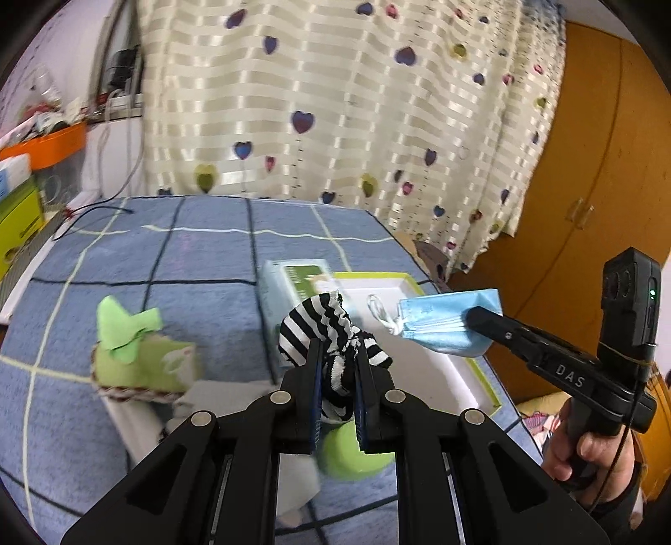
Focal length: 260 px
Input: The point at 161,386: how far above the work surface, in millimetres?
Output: It's 51 millimeters up.
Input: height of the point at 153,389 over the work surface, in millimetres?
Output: It's 50 millimeters up.
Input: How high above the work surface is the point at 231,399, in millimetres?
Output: Its height is 68 millimeters.
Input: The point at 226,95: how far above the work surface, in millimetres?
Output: Its height is 247 millimeters.
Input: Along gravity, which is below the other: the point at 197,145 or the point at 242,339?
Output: The point at 242,339 is lower.
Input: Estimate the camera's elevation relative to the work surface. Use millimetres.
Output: It's 256 millimeters up.
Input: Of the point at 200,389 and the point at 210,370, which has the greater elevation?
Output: It's the point at 200,389.
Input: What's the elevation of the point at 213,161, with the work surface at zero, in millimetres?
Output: It's 84 millimeters up.
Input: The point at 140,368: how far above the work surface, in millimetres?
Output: It's 58 millimeters up.
